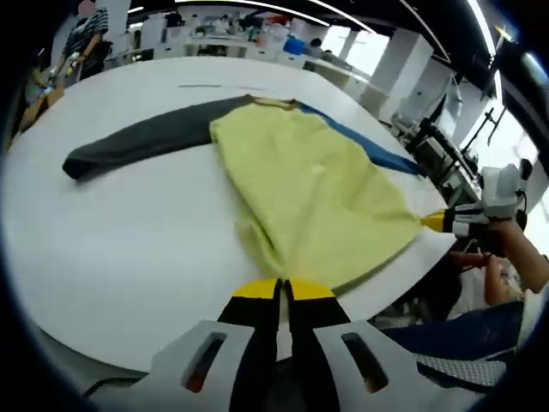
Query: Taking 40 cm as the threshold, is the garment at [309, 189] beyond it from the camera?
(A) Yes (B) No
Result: B
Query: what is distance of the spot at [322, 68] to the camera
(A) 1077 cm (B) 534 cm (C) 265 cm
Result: C
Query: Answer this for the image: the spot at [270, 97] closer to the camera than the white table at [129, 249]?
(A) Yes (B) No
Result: B
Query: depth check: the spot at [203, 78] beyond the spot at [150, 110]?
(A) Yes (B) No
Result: A
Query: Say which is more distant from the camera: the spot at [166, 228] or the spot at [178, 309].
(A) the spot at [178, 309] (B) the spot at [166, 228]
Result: B
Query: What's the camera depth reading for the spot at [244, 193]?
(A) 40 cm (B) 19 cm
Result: B
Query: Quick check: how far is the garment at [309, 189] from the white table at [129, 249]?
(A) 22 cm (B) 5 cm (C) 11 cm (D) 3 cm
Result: A
